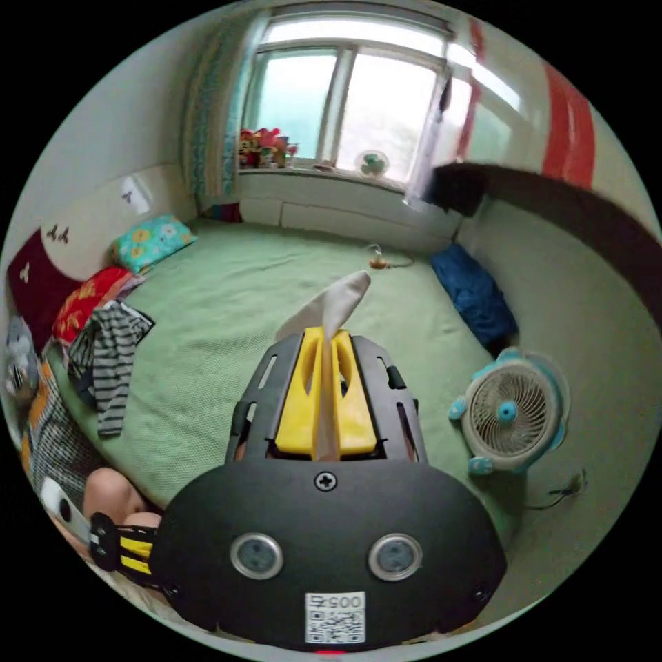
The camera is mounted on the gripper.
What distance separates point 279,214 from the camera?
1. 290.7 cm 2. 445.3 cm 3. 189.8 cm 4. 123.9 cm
4. 123.9 cm
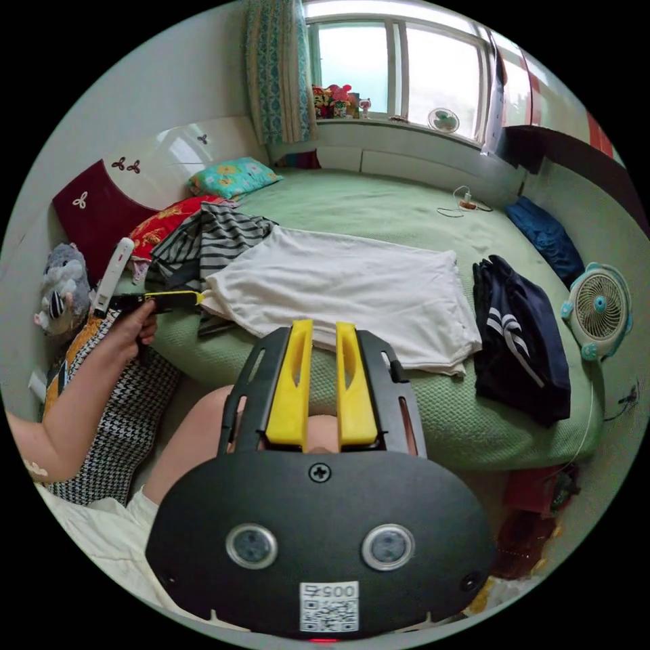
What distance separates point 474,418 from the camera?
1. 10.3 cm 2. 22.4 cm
2. 22.4 cm
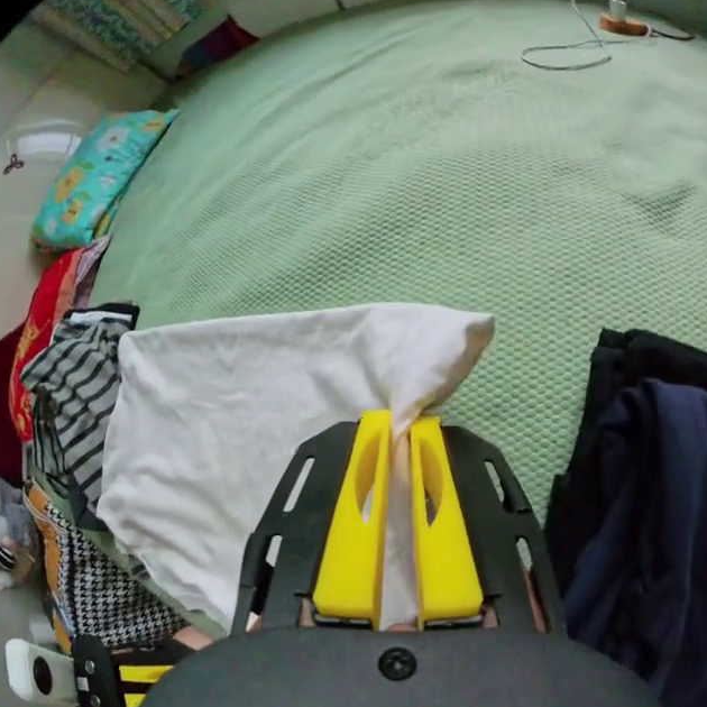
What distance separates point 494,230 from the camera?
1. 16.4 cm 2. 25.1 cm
2. 25.1 cm
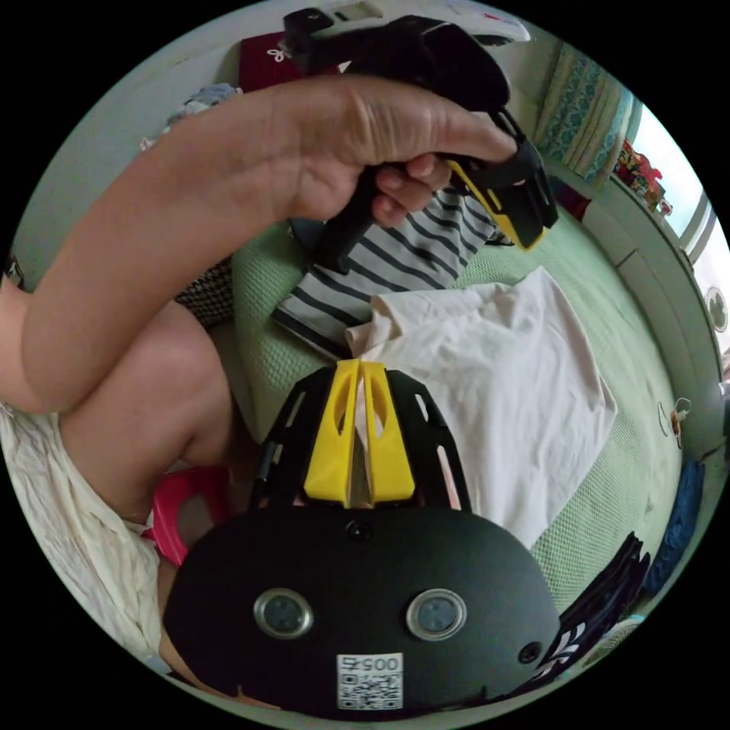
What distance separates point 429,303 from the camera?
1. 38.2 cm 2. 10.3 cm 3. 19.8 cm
3. 19.8 cm
